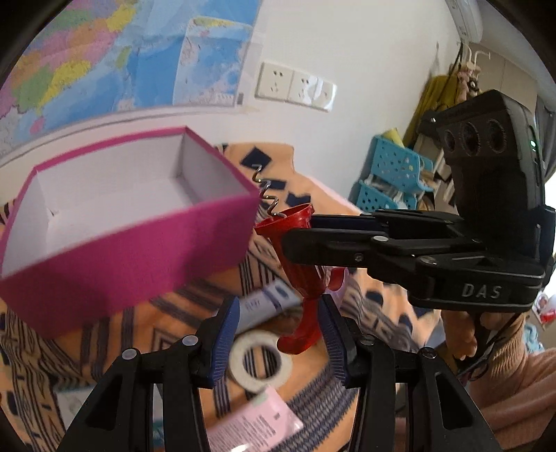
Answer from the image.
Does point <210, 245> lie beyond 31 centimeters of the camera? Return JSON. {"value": false}
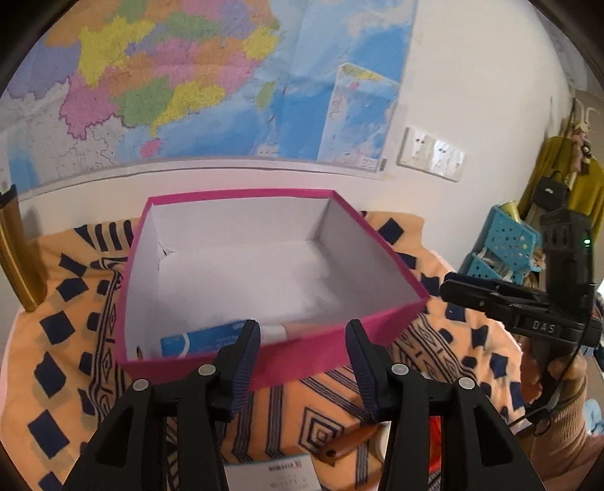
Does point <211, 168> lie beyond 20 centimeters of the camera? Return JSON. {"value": true}
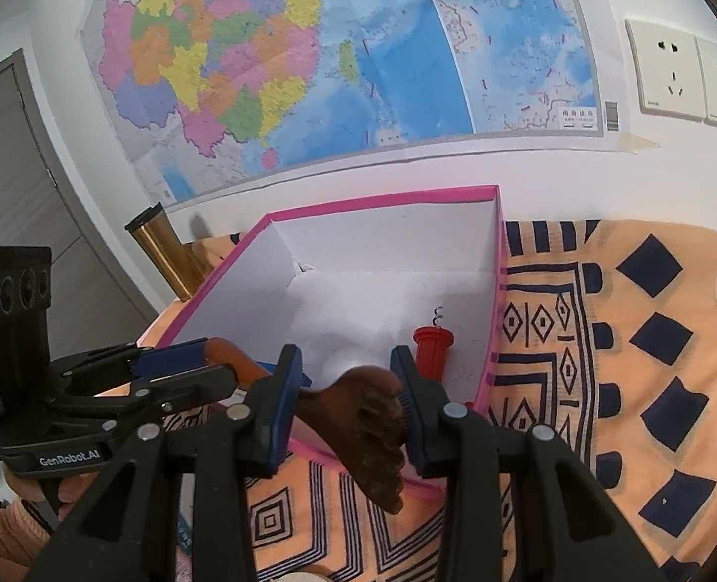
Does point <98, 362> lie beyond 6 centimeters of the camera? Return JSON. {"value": true}
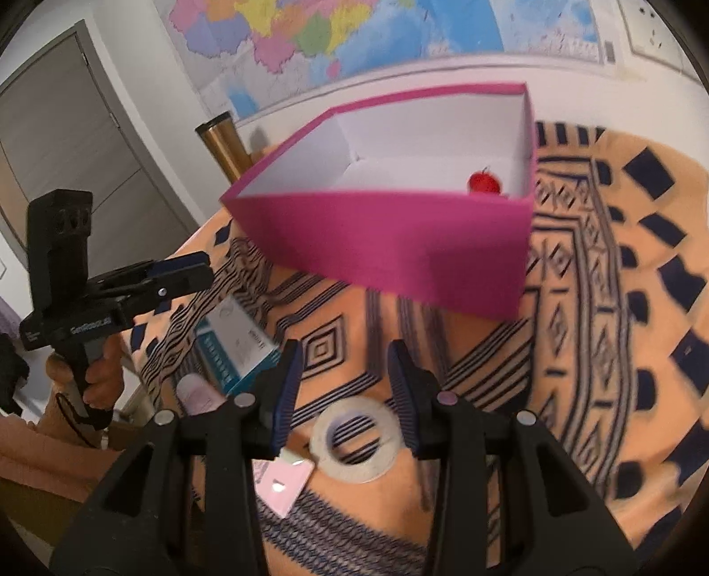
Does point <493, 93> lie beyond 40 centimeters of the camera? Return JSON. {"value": false}
